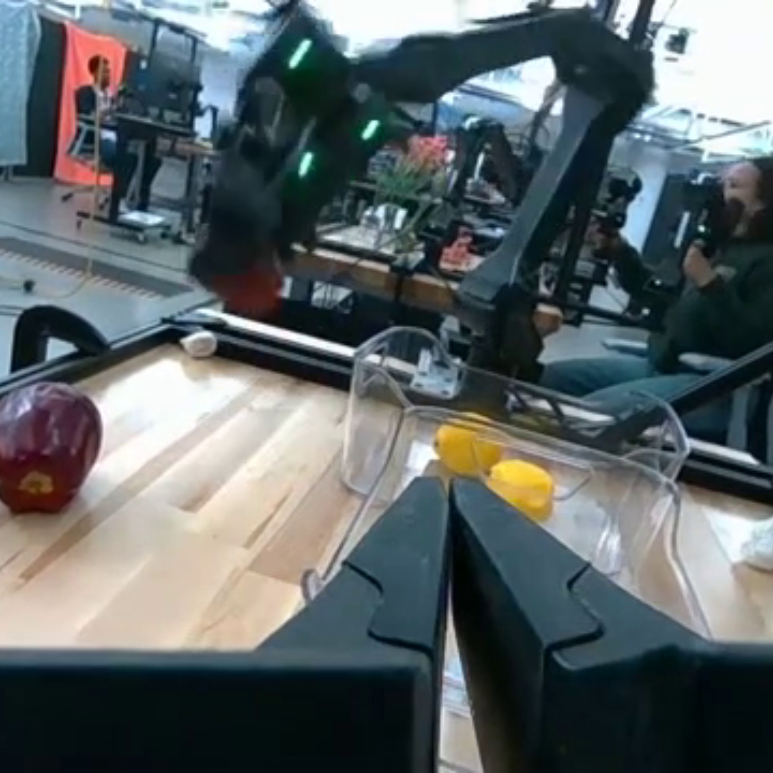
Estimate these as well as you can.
the yellow lemon @ (520, 482) fingertip range: 44.6 centimeters
